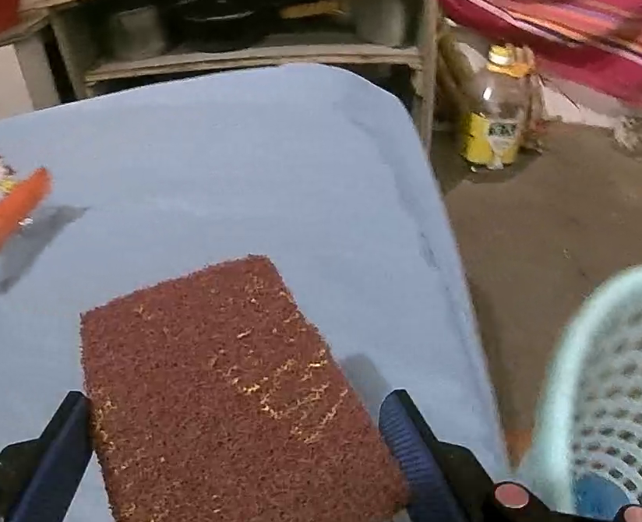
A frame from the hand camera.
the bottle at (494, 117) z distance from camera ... 1086 millimetres
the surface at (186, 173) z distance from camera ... 322 millimetres
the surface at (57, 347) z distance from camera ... 214 millimetres
